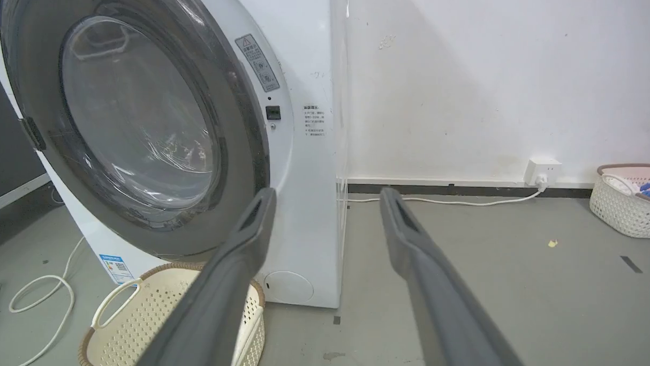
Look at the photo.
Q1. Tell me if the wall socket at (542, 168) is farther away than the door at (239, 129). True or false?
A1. true

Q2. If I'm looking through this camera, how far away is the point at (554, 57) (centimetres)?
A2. 75.3cm.

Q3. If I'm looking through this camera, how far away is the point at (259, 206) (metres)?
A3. Close to 0.099m.

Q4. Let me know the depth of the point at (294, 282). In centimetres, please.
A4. Its depth is about 57.4cm.

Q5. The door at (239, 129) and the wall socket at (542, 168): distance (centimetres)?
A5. Best guess: 101.9cm.

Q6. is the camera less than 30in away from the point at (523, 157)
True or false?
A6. false

